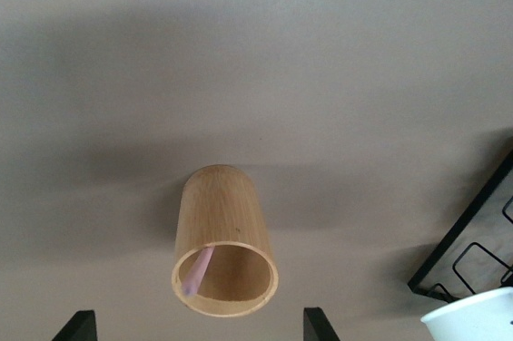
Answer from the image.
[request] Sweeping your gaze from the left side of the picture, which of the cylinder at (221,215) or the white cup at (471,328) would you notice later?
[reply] the white cup
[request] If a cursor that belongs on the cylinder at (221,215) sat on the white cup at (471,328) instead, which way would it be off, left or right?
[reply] right
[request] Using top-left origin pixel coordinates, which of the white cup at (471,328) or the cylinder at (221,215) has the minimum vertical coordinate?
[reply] the cylinder
